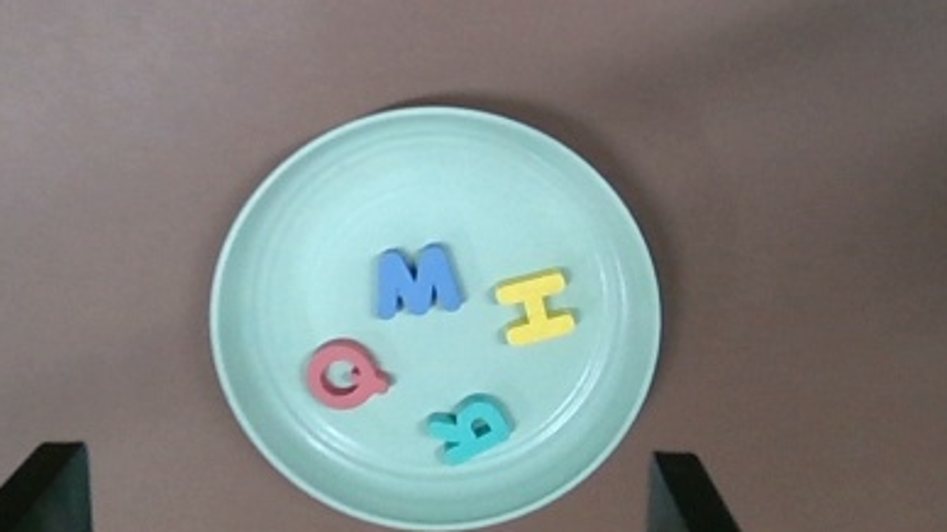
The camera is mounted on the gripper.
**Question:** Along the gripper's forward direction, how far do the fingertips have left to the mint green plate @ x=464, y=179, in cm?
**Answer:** 26.6

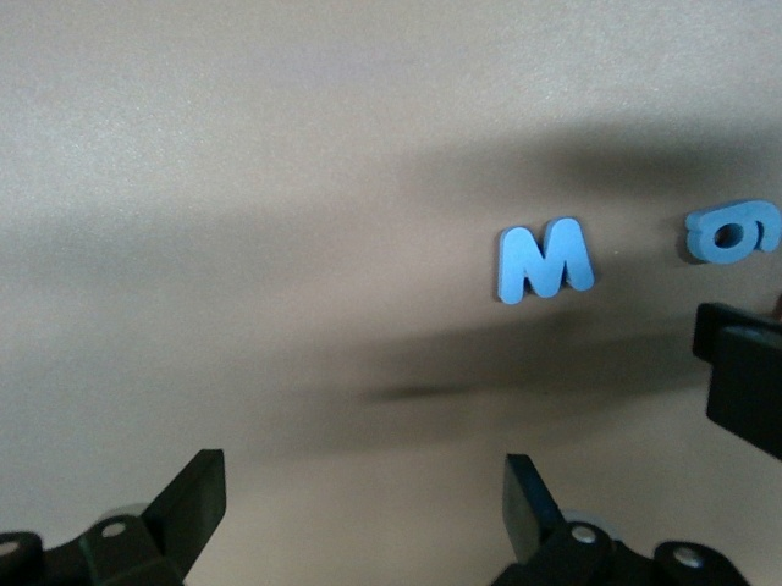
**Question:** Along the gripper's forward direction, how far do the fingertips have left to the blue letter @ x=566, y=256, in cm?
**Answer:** 3.5

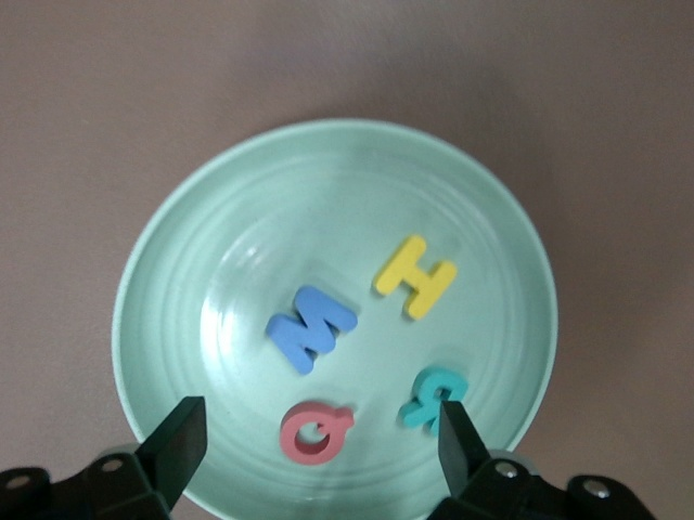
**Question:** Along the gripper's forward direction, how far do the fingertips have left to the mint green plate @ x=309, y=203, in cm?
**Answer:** 3.5

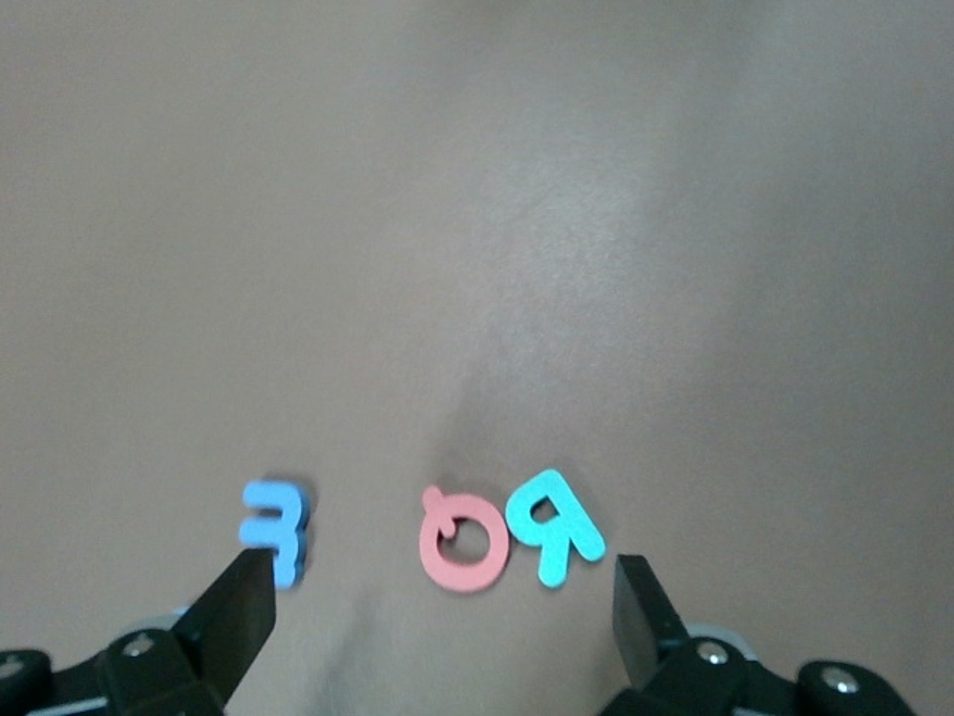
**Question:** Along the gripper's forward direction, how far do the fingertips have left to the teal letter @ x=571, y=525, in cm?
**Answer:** 3.3

